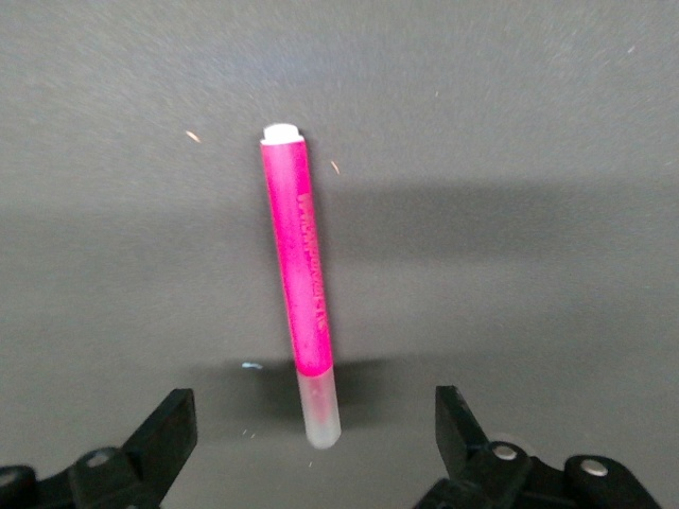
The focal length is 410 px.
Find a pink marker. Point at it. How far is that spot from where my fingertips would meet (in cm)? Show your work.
Where the fingertips would meet: at (317, 414), depth ≈ 16.4 cm
Pink marker: at (299, 292), depth ≈ 16.2 cm
Forward = object depth − fingertip depth = 16.2 − 16.4 = -0.2 cm
Right of the fingertips ≈ -0.7 cm
Down from the fingertips ≈ -4.9 cm
Total distance = √(forward² + right² + down²) = √((-0.2)² + (-0.7)² + (-4.9)²) = 5.0 cm
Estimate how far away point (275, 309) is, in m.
0.176
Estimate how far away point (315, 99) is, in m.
0.153
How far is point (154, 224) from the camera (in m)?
0.165
